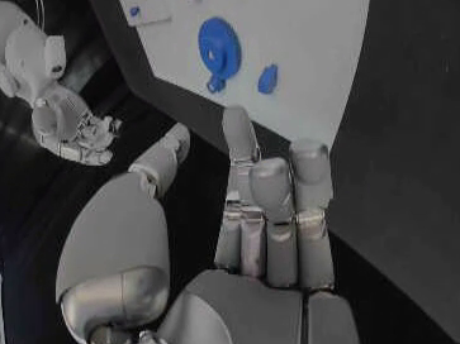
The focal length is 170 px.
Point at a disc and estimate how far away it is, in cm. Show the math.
Pixel: (218, 48)
Opposite edges: (211, 18), (227, 79)
Apparent size = √((227 - 211)² + (79 - 18)²) = 63 px
Real size ≈ 6.1 cm
Distance from the camera = focal length × real size / apparent size = 170 × 6.1 / 63 = 16.5 cm
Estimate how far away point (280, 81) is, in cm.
15.9
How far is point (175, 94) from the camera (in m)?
0.374
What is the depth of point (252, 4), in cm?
12.5
